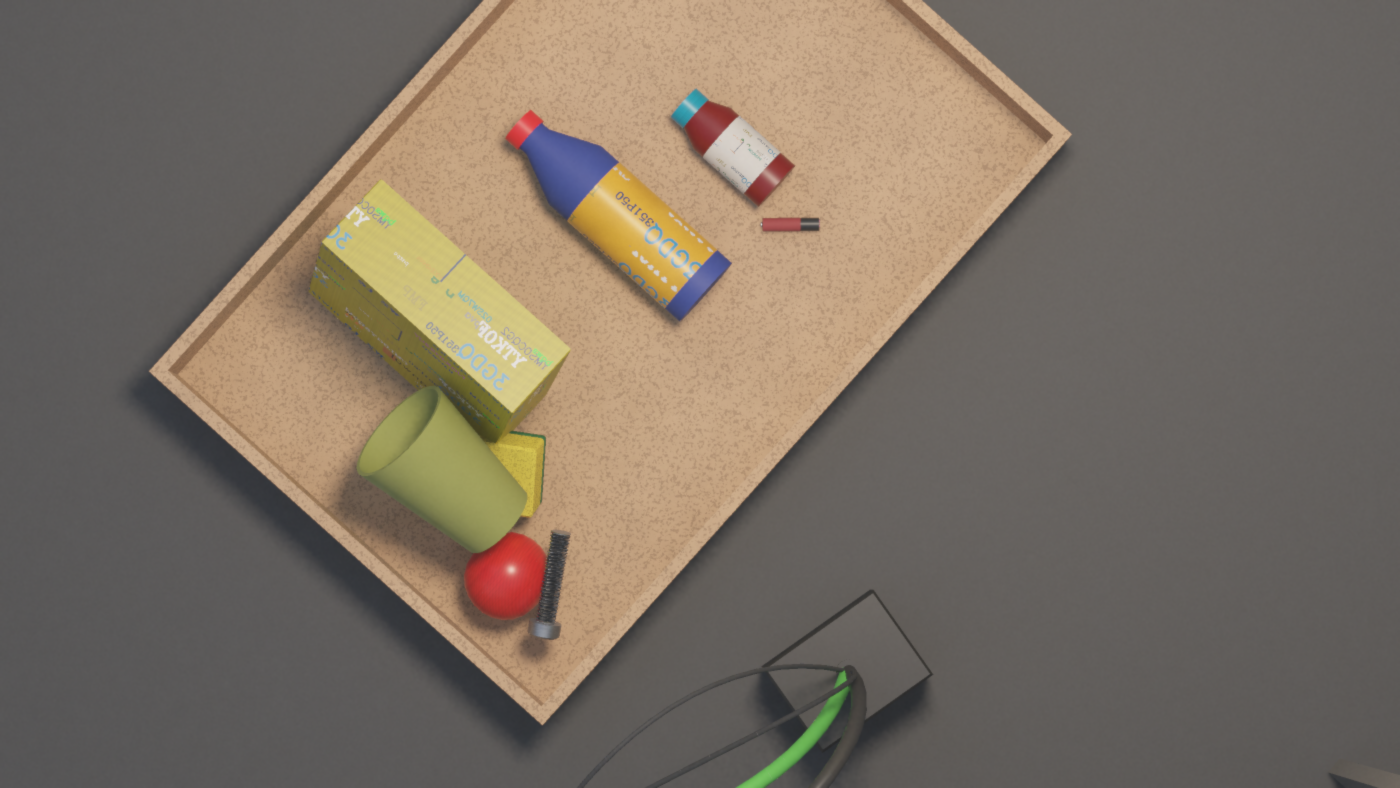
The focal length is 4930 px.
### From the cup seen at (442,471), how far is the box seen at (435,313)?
0.12 m.

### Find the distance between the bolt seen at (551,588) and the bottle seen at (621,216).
0.29 m.

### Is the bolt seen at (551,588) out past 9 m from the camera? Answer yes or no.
No.

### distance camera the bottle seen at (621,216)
3.75 m.

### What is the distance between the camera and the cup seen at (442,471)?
3.66 m.

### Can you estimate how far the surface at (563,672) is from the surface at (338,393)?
0.28 m.

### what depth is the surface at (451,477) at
3.67 m.

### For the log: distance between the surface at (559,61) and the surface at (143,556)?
0.50 m.

